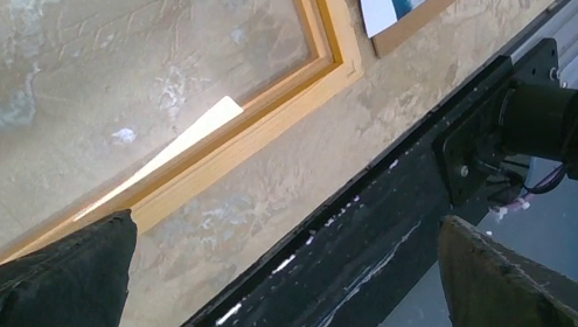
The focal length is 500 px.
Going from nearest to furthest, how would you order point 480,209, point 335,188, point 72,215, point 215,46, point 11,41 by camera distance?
point 11,41 → point 72,215 → point 215,46 → point 335,188 → point 480,209

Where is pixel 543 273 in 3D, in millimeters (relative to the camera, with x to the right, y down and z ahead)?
(51, 22, 98)

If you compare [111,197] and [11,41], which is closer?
[11,41]

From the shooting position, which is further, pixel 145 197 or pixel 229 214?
pixel 229 214

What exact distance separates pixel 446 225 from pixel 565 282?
45 mm

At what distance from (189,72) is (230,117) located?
3.3cm

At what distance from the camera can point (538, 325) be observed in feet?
0.27

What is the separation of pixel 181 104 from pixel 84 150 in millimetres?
50

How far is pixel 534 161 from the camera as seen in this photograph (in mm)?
466

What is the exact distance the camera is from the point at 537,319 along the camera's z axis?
8.3 centimetres

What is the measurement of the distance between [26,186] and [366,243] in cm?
23.0

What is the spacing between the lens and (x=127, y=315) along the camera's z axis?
10.08 inches

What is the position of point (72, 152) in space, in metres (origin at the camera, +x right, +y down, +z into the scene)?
(-0.093, -0.005, 0.221)

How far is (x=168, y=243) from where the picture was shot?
0.26 metres

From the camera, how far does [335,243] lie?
13.63 inches

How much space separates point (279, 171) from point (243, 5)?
0.10 m

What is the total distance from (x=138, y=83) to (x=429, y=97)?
0.23 metres

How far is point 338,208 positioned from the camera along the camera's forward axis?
1.118ft

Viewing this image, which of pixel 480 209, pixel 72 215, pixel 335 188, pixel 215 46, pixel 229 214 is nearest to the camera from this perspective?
pixel 72 215

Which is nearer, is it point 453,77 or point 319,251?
point 319,251

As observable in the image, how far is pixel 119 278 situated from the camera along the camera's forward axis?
137mm

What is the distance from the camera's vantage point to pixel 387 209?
373mm

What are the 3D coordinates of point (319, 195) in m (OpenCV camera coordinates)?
(0.020, 0.020, 0.323)
